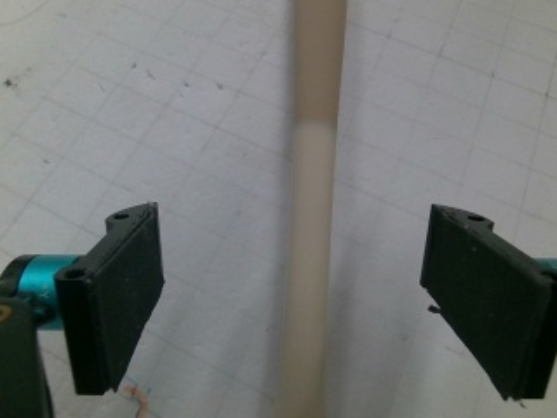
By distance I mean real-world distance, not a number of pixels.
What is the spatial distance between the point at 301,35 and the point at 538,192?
117 mm

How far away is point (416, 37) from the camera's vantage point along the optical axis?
17.8cm

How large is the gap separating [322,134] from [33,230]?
11.5 cm

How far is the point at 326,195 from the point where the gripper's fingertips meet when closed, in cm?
3.7

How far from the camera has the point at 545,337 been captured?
0.064 meters

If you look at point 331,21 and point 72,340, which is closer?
point 72,340

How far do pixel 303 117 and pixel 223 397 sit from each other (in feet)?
0.354

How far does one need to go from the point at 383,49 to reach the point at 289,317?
12.6cm

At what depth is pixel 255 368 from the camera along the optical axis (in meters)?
0.121

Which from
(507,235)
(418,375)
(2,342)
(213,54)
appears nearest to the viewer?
(2,342)

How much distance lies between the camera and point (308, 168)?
0.149 meters

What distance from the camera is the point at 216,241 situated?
0.135 metres

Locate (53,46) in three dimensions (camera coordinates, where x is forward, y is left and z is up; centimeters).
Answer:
(16.1, 10.0, 7.2)

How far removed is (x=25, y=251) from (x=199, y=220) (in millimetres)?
62

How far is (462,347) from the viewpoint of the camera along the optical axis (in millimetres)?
129

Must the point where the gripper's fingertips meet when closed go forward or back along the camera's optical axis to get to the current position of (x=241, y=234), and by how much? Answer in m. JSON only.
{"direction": "forward", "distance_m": 0.023}

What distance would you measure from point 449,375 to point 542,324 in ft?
0.239

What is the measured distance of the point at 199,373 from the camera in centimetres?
11.9

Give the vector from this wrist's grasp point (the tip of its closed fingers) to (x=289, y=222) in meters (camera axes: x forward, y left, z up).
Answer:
(0.026, -0.001, 0.003)

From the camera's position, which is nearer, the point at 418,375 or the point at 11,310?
the point at 11,310

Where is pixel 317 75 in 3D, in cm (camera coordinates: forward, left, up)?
(16.2, -1.6, 5.7)

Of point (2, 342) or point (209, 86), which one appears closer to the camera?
point (2, 342)

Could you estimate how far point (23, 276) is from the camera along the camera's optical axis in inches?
2.82

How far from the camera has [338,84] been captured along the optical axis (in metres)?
0.163

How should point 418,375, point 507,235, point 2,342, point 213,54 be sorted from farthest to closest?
1. point 213,54
2. point 507,235
3. point 418,375
4. point 2,342

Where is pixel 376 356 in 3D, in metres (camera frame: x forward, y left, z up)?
(0.126, -0.032, -0.048)

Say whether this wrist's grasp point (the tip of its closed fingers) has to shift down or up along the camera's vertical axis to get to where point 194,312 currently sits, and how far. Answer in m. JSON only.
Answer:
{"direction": "down", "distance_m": 0.027}
